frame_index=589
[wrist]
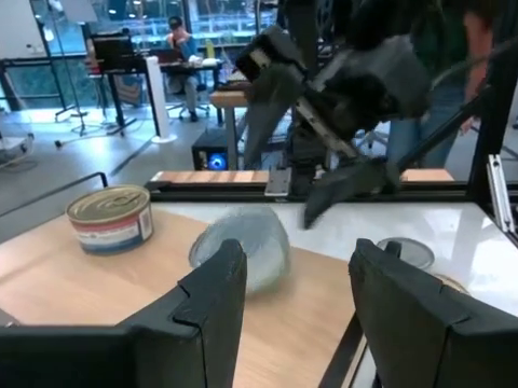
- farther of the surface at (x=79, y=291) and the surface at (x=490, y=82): the surface at (x=490, y=82)
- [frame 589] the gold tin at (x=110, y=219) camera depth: 34.8 centimetres
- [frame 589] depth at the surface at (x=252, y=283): 27.4 centimetres
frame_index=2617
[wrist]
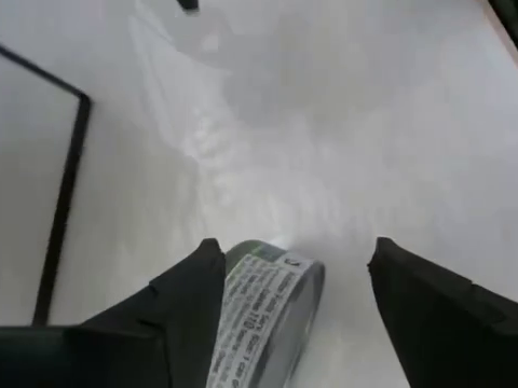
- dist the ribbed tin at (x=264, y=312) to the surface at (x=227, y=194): 9.1 centimetres
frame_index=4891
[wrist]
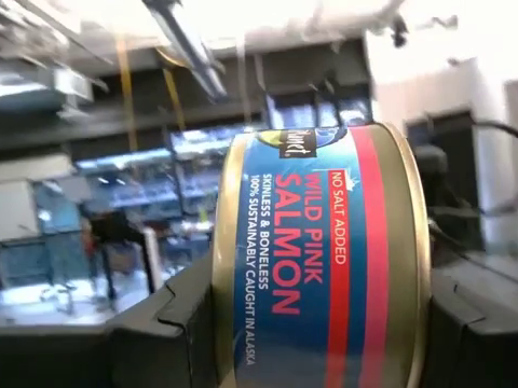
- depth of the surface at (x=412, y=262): 7.1 centimetres
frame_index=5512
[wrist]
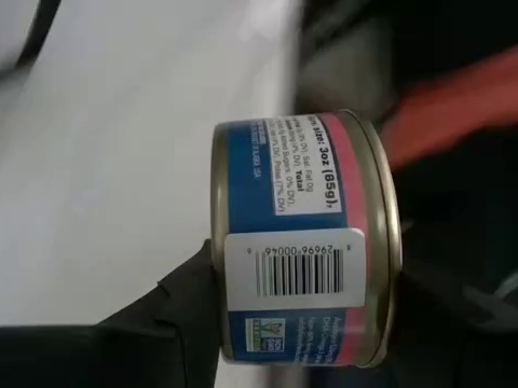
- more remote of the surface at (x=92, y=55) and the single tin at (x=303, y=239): the surface at (x=92, y=55)
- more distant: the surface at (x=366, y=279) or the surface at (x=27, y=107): the surface at (x=27, y=107)
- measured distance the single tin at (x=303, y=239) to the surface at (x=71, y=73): 27.8 centimetres
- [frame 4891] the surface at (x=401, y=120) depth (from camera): 405.3 centimetres
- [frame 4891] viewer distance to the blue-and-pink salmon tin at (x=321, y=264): 7.3 centimetres
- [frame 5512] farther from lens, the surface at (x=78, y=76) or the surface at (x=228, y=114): the surface at (x=228, y=114)
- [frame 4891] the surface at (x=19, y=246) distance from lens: 399.4 centimetres
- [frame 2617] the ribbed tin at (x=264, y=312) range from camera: 13.4 centimetres
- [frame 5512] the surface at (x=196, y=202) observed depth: 33.8 centimetres
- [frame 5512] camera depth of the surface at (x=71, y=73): 28.2 centimetres
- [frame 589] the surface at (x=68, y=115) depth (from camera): 408.6 centimetres
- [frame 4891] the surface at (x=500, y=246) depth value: 333.3 centimetres
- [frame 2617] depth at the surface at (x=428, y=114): 18.9 centimetres
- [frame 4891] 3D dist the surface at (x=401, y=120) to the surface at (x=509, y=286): 209.5 centimetres
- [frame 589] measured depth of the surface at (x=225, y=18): 382.0 centimetres
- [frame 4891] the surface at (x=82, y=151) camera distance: 456.2 centimetres
